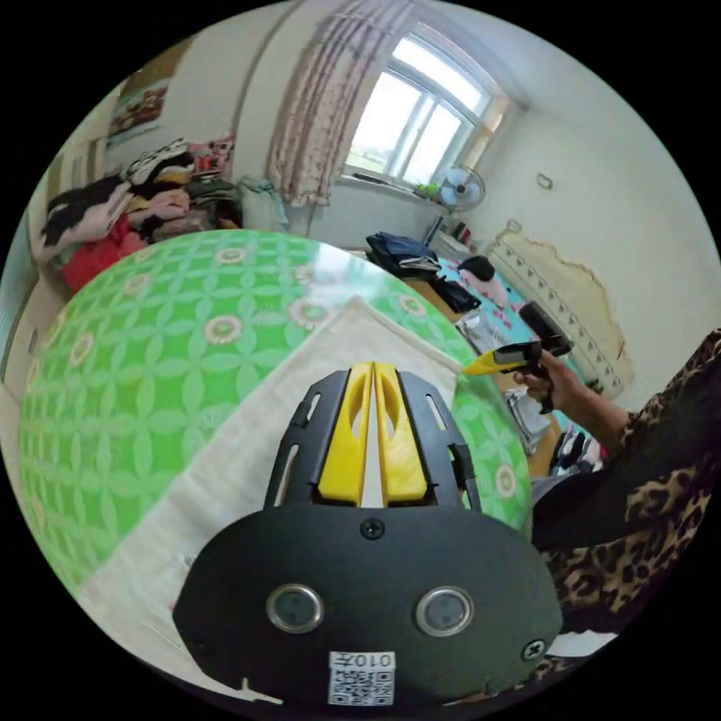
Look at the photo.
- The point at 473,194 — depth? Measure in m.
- It's roughly 1.77 m from the lens.
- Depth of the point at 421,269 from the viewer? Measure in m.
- Looks like 1.31 m.
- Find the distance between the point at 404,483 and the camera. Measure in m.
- Estimated at 0.07 m.
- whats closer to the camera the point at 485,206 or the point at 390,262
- It looks like the point at 390,262 is nearer.
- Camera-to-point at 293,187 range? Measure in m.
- Its depth is about 1.42 m.
